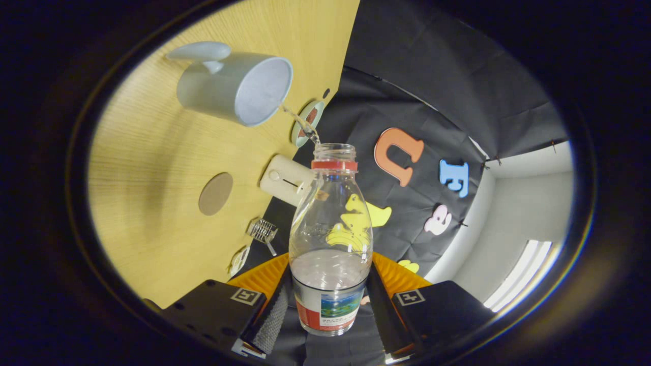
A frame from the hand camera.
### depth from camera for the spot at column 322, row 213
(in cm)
10.1 cm from the camera.

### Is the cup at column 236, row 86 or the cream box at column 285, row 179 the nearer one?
The cup is closer to the camera.

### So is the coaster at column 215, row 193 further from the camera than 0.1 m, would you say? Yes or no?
yes

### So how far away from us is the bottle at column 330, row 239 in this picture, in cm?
About 9.7 cm.

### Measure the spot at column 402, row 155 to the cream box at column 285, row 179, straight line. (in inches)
Somewhere around 28.3 in.

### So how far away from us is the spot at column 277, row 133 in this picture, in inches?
17.0 in from the camera.

